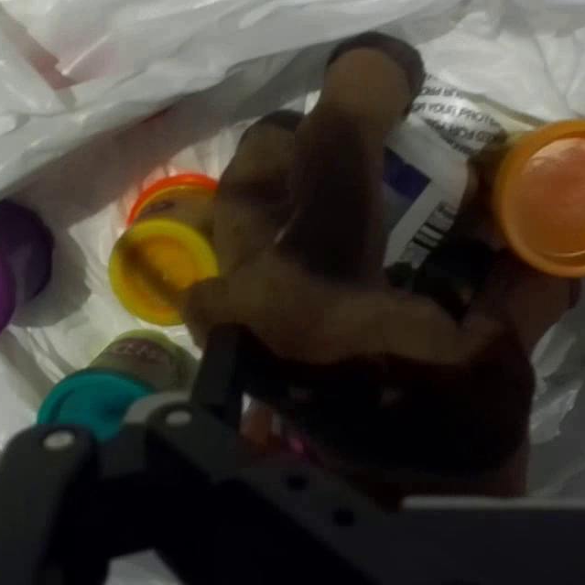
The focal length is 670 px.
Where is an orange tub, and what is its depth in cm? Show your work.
Pixel: (573, 198)
Endpoints: (571, 121), (571, 276)
Span in the image = 276 - 121 = 155 px
True span ~ 4.9 cm
Distance = focal length * true span / span in the image = 670 * 4.9 / 155 = 21.2 cm
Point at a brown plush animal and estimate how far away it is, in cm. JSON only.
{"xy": [340, 309], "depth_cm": 15.8}
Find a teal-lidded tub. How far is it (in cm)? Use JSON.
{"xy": [89, 401], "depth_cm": 24.0}
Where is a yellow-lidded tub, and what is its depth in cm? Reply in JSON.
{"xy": [164, 271], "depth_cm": 22.3}
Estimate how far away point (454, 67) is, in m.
0.232
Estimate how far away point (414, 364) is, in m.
0.157
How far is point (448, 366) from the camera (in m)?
0.158
